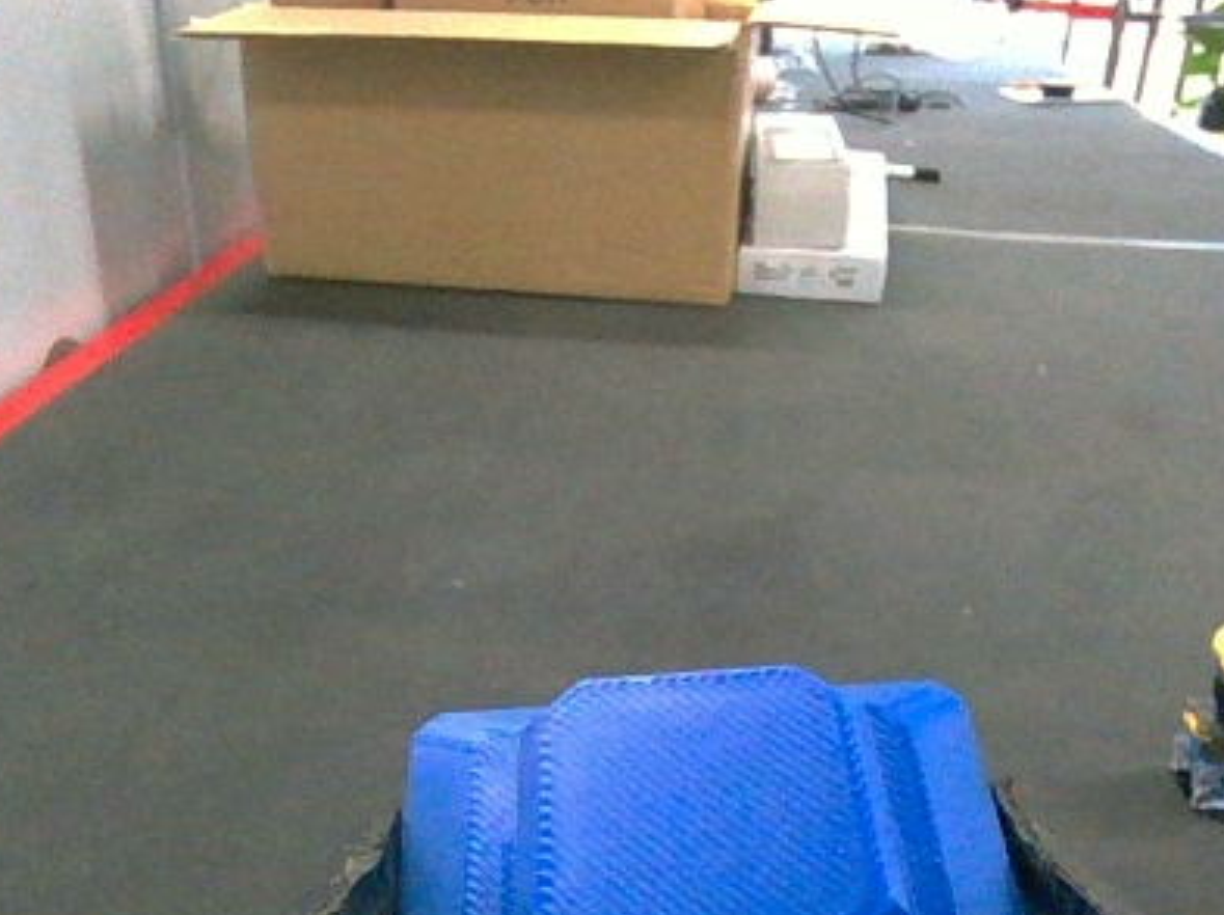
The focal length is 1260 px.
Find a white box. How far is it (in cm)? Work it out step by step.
Location: (795, 144)
Opposite edges: (755, 182), (848, 182)
Span in pixels = 848 - 755 = 93 px
Real span ≈ 8.6 cm
Distance = focal length · real span / span in pixels = 1260 · 8.6 / 93 = 116.5 cm
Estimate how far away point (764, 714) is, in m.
0.085
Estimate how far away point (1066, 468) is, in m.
0.870
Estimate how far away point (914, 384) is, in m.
1.011
